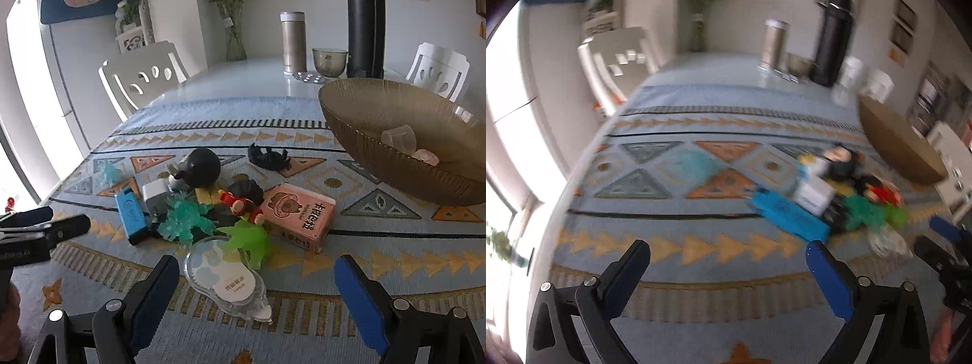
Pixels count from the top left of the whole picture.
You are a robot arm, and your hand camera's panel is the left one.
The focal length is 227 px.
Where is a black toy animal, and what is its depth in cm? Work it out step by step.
Location: (269, 157)
Endpoints: (247, 154), (290, 163)
Span in pixels = sqrt((290 - 247)^2 + (163 - 154)^2) = 44 px
Real span ≈ 4.8 cm
Distance = focal length * real span / span in pixels = 227 * 4.8 / 44 = 24.8 cm
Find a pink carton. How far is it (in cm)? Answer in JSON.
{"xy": [299, 218], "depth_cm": 17.0}
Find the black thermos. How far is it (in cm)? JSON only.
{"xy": [365, 17], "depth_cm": 37.8}
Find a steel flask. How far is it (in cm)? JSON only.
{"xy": [293, 41], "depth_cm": 51.0}
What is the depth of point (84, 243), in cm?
19.2
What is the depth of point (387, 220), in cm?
18.1
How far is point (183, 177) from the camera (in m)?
0.195
